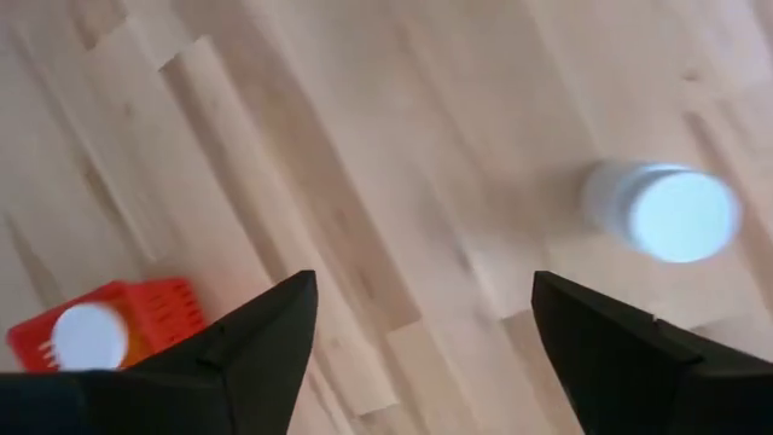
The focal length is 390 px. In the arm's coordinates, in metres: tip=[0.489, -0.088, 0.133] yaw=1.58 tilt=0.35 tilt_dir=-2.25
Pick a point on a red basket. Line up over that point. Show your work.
Red basket: pixel (157, 306)
Spot straight below the gripper: (469, 220)
Offset right in the image ~ -0.196 m
Offset up in the image ~ -0.058 m
Image right, in the arm's axes = (cos(yaw), sin(yaw)) = (cos(1.58), sin(1.58)) = (-0.009, 1.000)
Image up, in the arm's axes = (-sin(yaw), cos(yaw)) = (-1.000, -0.009)
Move = offset right * image right + offset up * image up = -0.196 * (-0.009, 1.000) + (-0.058) * (-1.000, -0.009) = (0.060, -0.195) m
Target = tip + move = (0.489, -0.088) + (0.060, -0.195) = (0.549, -0.283) m
Length of the move = sqrt(0.060**2 + (-0.195)**2) = 0.204 m
Lined up before the move (within 0.02 m)? 0.204 >= 0.02, so no
